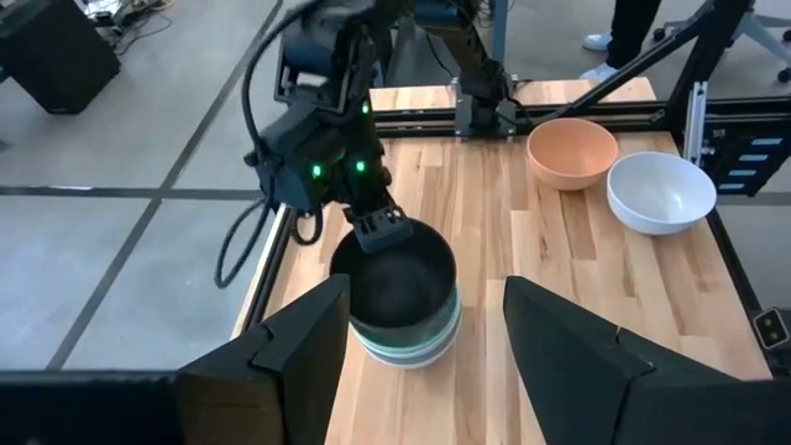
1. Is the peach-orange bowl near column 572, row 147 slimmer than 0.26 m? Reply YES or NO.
YES
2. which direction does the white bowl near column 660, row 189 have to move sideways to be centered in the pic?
Left
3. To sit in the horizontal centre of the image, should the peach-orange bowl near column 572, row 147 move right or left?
Left
